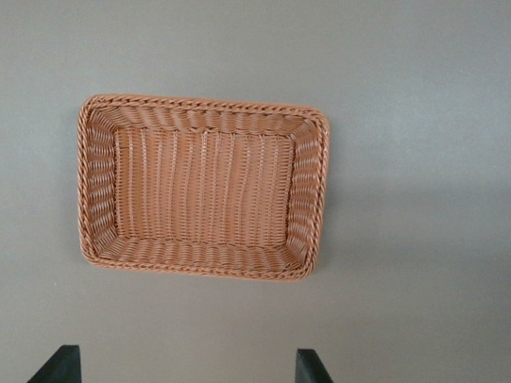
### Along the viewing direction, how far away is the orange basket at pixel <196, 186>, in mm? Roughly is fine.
567

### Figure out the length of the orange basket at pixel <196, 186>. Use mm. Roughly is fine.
344

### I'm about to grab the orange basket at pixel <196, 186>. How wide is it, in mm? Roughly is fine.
242

